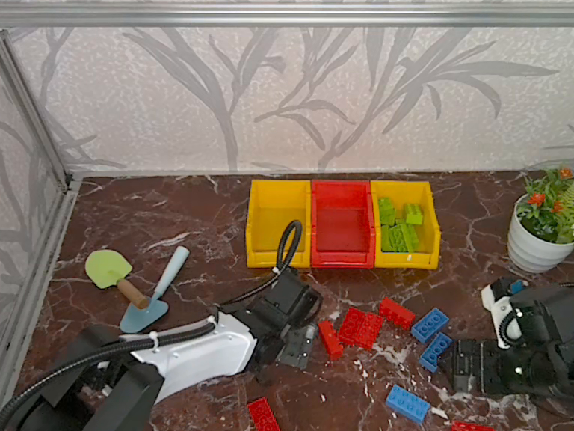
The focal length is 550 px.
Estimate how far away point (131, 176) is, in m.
1.237
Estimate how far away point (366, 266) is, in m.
1.050
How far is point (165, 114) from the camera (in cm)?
115.0
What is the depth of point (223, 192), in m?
1.207
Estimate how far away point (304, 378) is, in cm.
93.2
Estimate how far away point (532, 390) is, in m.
0.638
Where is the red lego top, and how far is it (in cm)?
(392, 310), 98.6 cm
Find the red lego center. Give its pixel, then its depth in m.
(359, 328), 0.968 m
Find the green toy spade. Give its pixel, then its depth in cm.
(105, 267), 107.4 cm
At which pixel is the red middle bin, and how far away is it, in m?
(342, 214), 1.194 m
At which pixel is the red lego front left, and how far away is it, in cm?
(261, 412), 87.3 cm
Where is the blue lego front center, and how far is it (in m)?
(407, 403), 0.886 m
